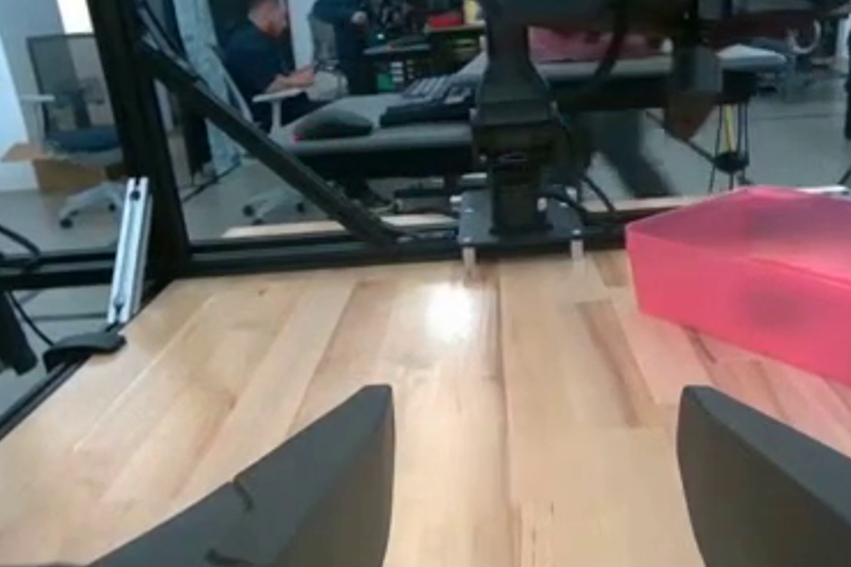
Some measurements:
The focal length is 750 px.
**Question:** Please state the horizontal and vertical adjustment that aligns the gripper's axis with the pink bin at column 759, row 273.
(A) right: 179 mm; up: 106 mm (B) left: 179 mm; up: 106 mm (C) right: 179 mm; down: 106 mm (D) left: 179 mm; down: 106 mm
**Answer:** C

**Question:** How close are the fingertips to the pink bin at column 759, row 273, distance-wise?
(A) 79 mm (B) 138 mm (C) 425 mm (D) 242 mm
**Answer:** C

